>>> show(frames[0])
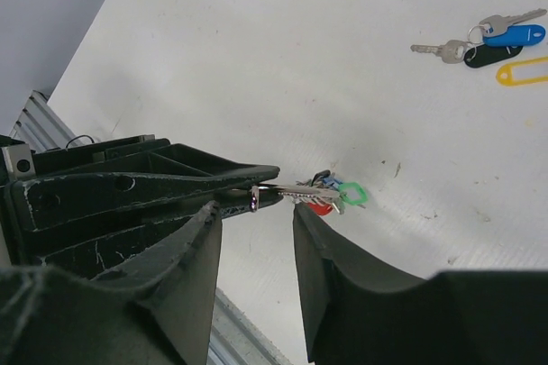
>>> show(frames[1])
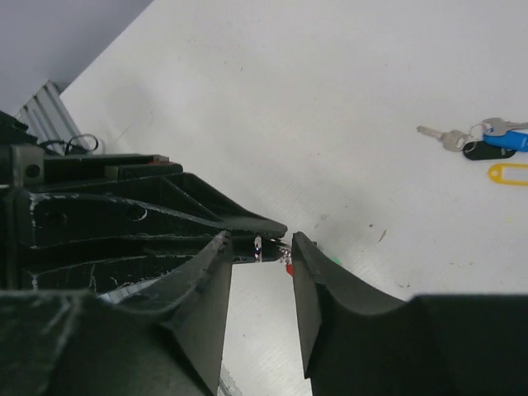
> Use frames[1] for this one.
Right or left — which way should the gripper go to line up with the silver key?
right
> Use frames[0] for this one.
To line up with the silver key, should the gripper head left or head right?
right
